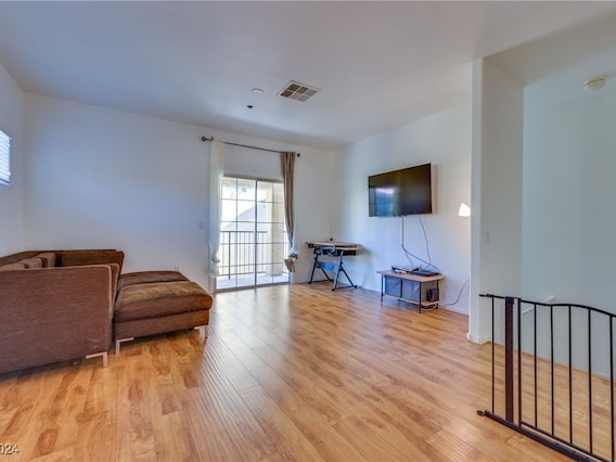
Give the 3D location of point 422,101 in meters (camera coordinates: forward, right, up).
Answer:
(3.72, 1.46, 1.66)

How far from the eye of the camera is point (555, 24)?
227cm

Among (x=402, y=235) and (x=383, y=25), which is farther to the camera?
(x=402, y=235)

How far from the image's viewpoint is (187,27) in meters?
2.31

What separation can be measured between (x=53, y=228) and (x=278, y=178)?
3.40 meters

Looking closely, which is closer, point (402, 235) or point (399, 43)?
point (399, 43)

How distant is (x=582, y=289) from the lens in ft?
11.7

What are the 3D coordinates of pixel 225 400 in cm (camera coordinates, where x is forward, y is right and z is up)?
(183, -53, -108)

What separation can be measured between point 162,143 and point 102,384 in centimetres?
348

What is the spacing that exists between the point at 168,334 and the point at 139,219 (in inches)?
80.4

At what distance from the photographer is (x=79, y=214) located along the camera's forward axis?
12.5 ft

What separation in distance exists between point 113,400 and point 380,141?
4.89 metres

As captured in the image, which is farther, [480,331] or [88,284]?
[480,331]

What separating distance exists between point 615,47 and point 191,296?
442 centimetres

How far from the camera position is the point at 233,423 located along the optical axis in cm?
162

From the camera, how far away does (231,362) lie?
235cm

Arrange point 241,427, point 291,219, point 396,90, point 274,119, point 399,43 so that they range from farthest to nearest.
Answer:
point 291,219 > point 274,119 > point 396,90 > point 399,43 > point 241,427

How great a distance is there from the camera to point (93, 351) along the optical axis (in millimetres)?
2220

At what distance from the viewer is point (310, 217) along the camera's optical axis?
19.5 ft

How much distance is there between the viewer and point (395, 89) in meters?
3.39

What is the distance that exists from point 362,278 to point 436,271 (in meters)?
1.55

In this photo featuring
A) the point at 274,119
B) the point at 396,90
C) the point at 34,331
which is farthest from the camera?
the point at 274,119

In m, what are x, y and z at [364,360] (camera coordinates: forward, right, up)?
(2.40, 0.47, -1.08)
